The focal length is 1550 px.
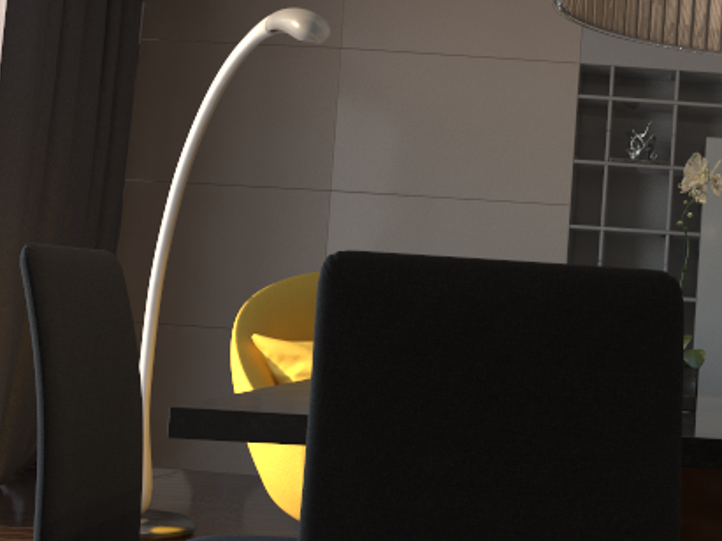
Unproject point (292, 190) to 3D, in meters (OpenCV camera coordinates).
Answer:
(-0.32, -0.39, 7.80)

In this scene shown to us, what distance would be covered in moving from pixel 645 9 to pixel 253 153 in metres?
5.43

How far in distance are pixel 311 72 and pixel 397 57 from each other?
1.40 ft

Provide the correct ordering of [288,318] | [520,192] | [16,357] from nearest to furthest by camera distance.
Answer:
1. [288,318]
2. [16,357]
3. [520,192]

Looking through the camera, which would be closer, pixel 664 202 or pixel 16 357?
pixel 16 357

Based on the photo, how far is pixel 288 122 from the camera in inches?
308

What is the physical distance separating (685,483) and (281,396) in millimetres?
640

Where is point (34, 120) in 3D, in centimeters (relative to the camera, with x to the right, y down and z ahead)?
(-124, -59, 653)

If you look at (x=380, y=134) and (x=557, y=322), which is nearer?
(x=557, y=322)

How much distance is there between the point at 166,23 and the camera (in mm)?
8051

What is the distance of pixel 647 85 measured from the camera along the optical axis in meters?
7.81

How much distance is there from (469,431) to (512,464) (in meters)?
0.06

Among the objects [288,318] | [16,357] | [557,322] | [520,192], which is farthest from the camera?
[520,192]

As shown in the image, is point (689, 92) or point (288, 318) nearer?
point (288, 318)

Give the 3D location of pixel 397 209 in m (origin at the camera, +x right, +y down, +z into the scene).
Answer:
(0.18, -0.29, 7.67)

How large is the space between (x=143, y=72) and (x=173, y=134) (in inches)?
13.6

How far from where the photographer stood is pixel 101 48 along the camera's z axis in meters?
7.28

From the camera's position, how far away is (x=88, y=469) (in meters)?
2.56

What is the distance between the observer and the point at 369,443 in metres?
1.64

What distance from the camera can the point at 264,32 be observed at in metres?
5.10

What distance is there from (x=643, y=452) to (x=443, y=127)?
20.1 feet

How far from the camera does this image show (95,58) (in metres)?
7.26

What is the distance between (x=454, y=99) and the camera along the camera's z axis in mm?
7630
